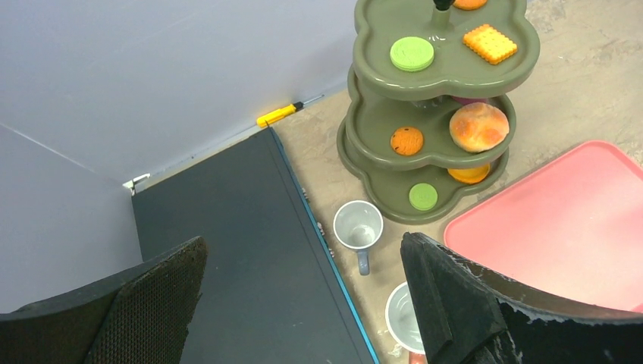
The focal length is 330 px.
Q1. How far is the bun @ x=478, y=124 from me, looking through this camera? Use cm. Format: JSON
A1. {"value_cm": 38.3}

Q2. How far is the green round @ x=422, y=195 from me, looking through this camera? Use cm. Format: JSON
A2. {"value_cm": 52.4}

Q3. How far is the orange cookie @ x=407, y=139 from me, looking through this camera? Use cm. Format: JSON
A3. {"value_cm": 41.9}

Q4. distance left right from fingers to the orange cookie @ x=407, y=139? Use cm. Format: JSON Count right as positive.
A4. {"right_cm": 11.2}

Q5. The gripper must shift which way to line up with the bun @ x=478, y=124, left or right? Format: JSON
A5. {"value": "right"}

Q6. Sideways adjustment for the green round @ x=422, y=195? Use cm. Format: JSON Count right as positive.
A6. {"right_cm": 16.3}

